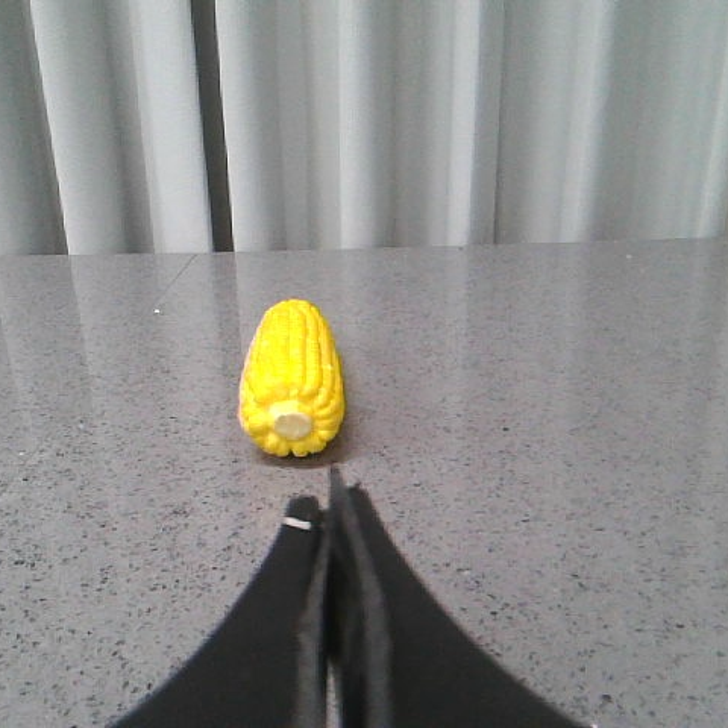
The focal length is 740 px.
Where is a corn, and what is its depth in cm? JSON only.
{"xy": [290, 387], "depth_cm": 34.2}
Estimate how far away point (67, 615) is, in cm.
26.0
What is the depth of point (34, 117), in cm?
76.4
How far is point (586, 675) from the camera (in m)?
0.226
